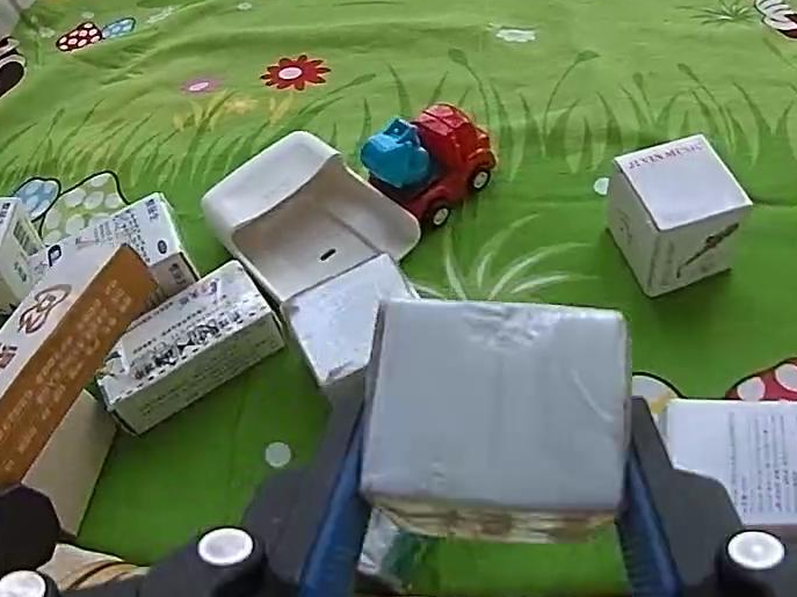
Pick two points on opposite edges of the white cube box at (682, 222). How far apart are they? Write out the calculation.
Physical size ≈ 5.6 cm
Edges: (654, 146), (704, 279)
Size in the image = √((704 − 654)² + (279 − 146)²) = 142 px
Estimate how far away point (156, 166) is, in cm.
34.4
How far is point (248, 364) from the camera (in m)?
0.262
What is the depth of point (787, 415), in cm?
20.1
